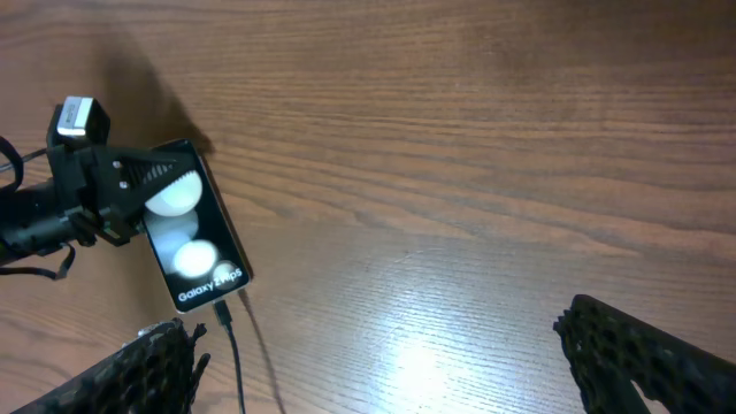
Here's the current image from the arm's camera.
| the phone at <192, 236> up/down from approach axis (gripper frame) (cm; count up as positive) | -10.0 |
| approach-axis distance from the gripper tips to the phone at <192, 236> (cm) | 23.2 |
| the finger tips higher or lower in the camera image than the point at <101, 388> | higher |
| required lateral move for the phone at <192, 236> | left |
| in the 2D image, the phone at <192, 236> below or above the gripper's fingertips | above |
